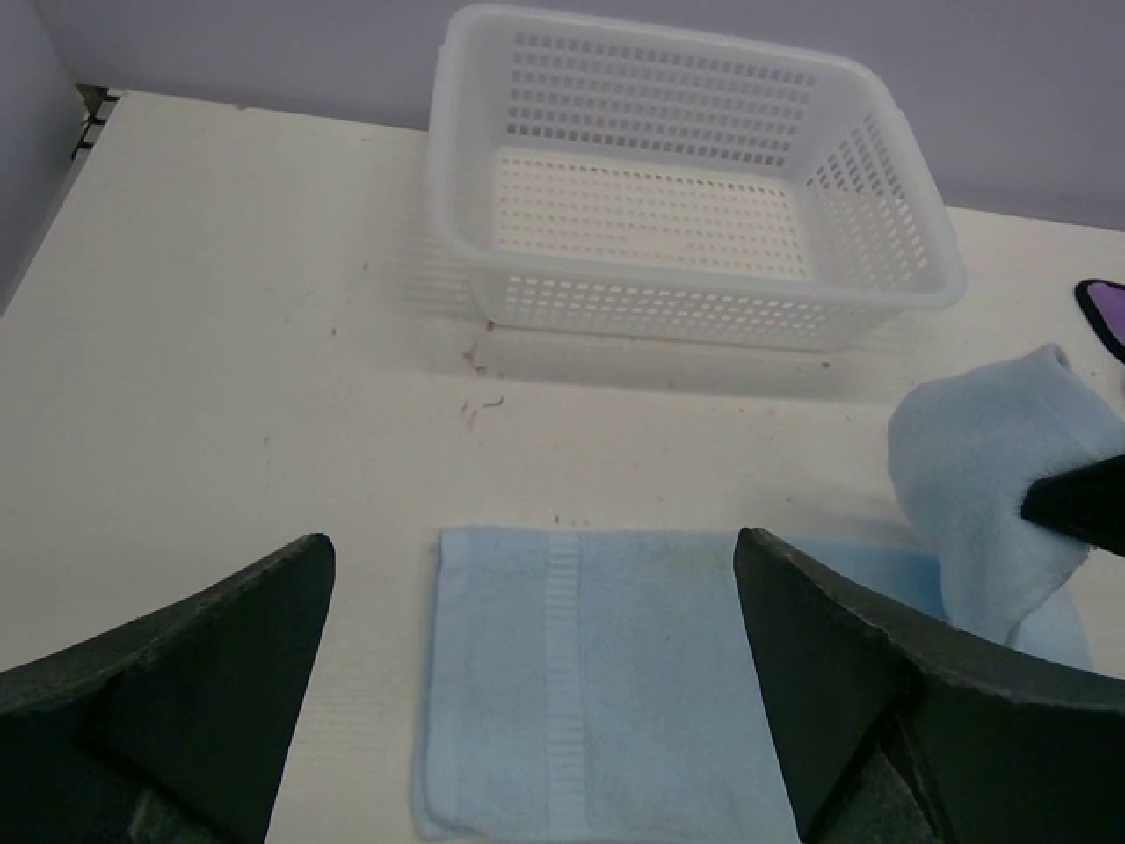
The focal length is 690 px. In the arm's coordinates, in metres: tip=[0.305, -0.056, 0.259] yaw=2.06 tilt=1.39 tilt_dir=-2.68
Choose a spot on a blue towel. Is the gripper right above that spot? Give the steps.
Blue towel: pixel (595, 713)
Spot straight below the gripper: (483, 714)
Offset right in the image ≈ 0.059 m
Offset up in the image ≈ 0.003 m
Image right, in the arm's axes = (cos(yaw), sin(yaw)) = (cos(2.06), sin(2.06)) = (-0.470, 0.883)
Image up, in the arm's axes = (-sin(yaw), cos(yaw)) = (-0.883, -0.470)
Move = offset right * image right + offset up * image up = 0.059 * (-0.470, 0.883) + 0.003 * (-0.883, -0.470) = (-0.030, 0.051) m
Goal = tip + move = (0.305, -0.056) + (-0.030, 0.051) = (0.275, -0.005) m
Length of the move = sqrt((-0.030)^2 + 0.051^2) = 0.059 m
Lined up (within 0.02 m)? 0.059 >= 0.02, so no
